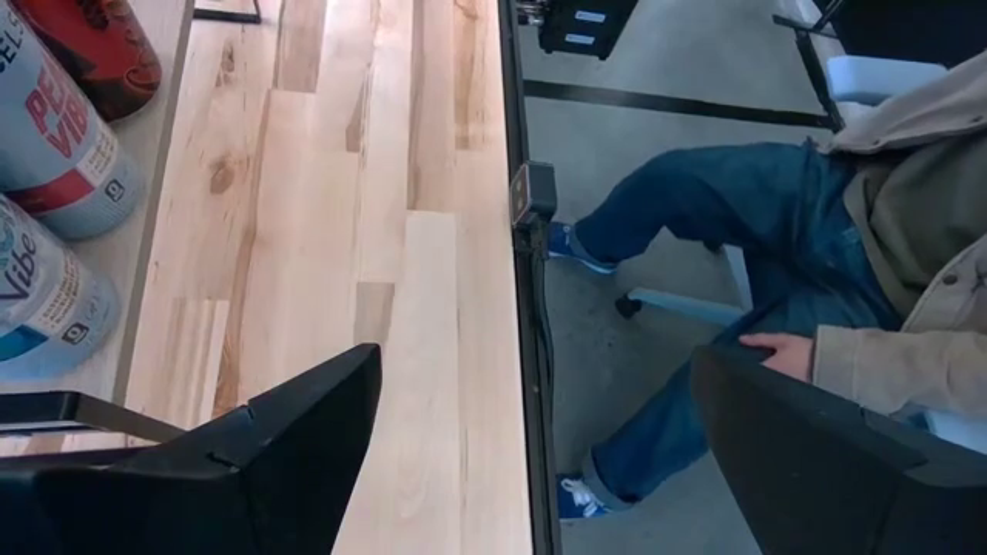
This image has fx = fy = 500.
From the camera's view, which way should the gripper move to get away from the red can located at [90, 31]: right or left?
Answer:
right
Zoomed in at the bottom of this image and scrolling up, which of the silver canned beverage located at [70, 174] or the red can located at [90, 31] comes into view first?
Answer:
the silver canned beverage
